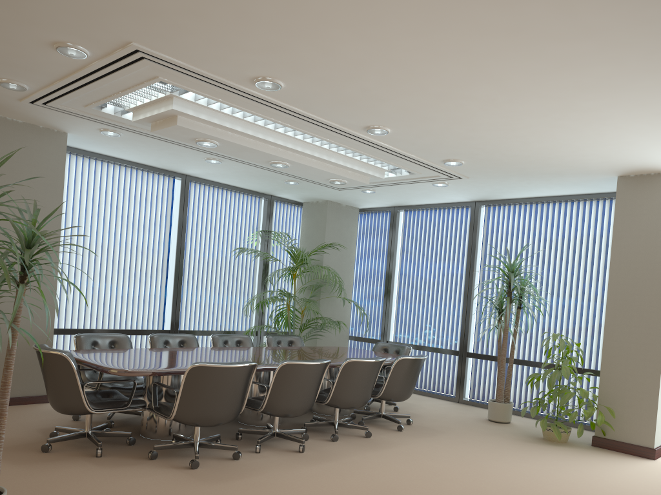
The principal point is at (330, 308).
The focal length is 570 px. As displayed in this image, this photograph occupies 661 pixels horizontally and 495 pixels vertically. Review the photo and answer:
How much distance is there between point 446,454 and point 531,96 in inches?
130

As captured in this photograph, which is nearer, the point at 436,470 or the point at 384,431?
the point at 436,470

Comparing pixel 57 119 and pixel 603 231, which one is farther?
pixel 603 231

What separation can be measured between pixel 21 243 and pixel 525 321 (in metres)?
6.88

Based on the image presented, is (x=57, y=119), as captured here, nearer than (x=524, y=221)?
Yes

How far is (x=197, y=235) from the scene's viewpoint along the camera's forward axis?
28.1 feet

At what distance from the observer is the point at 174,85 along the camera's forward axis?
454cm

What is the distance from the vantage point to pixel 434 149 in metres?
5.86

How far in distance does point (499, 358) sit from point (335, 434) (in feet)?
8.75

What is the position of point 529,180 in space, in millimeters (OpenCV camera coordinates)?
(2416, -1545, 6905)

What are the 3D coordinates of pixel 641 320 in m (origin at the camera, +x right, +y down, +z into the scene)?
(3.35, 0.13, 6.12)

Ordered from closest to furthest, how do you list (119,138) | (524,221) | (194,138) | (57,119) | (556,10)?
(556,10)
(194,138)
(57,119)
(119,138)
(524,221)

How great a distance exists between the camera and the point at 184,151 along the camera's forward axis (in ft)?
22.4

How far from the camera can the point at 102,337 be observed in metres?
6.08

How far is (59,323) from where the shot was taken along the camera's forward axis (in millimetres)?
7173

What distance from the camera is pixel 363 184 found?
275 inches

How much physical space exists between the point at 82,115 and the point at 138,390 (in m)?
2.77

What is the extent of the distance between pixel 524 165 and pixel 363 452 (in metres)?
3.54

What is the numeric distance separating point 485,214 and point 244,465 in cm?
560

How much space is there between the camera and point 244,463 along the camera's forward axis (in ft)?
15.6

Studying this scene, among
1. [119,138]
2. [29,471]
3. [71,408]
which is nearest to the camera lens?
[29,471]

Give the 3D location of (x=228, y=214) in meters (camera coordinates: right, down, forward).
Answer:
(-1.61, -1.46, 8.94)

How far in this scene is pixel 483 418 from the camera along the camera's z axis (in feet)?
24.6
